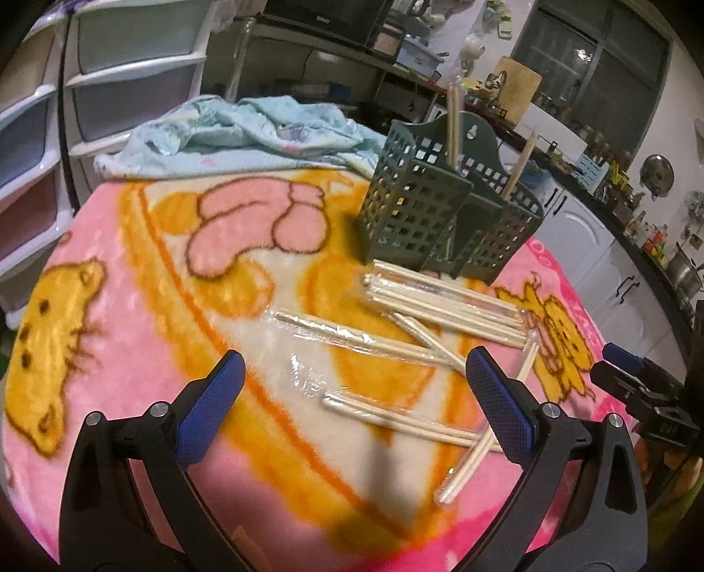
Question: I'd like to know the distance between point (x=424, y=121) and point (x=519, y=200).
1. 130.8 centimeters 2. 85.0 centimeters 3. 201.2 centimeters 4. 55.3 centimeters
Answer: 1.

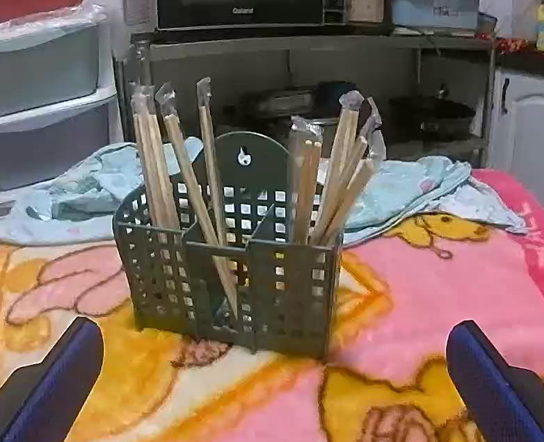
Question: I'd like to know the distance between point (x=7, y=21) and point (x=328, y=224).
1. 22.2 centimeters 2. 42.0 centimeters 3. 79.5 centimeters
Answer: 3.

